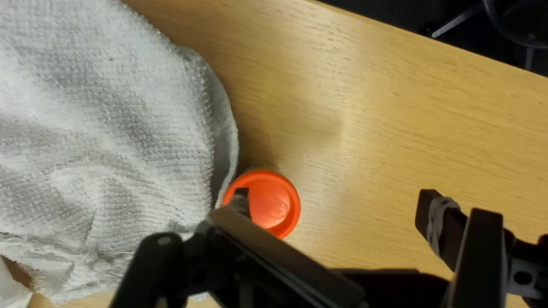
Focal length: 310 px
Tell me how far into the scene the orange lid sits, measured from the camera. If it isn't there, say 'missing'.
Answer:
20.5cm or so.
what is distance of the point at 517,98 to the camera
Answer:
It's 25.4cm away.
